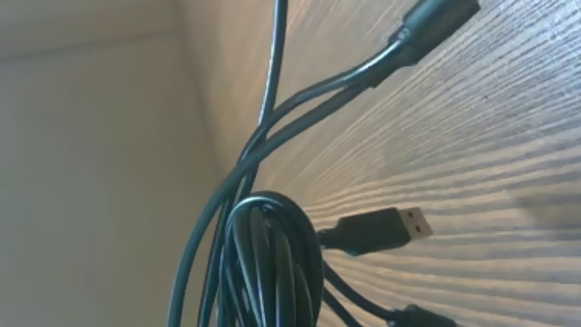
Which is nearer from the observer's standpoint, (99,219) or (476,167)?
(476,167)

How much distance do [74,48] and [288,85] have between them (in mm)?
614

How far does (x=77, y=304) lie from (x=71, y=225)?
4.98 inches

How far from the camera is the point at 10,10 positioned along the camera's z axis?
2.773ft

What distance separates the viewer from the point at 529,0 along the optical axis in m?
0.156

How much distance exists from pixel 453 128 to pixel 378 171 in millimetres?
83

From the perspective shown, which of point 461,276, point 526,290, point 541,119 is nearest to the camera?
point 541,119

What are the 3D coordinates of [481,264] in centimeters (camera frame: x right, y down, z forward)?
(8.3, 4.4, 21.5)

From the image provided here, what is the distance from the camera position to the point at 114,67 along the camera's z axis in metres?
0.874

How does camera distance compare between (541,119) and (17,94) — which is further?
(17,94)

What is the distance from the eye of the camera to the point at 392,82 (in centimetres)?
24.8

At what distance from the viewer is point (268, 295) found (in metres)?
0.092

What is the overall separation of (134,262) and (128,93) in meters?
0.291

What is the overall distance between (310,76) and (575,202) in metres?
0.221

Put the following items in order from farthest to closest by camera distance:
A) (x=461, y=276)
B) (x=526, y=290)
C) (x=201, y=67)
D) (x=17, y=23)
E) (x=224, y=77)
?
(x=17, y=23) → (x=201, y=67) → (x=224, y=77) → (x=461, y=276) → (x=526, y=290)

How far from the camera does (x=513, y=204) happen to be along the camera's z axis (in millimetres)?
186

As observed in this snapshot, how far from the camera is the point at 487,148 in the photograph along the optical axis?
0.630 ft

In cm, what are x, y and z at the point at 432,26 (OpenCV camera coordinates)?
(3.2, -3.1, 11.3)

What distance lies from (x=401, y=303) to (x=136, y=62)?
0.721 m

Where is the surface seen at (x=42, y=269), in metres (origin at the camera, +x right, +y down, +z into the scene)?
(-0.399, 0.170, 0.796)

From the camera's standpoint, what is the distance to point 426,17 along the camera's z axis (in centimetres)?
11.3

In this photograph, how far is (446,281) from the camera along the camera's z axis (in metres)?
0.247

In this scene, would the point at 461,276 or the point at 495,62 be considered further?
the point at 461,276
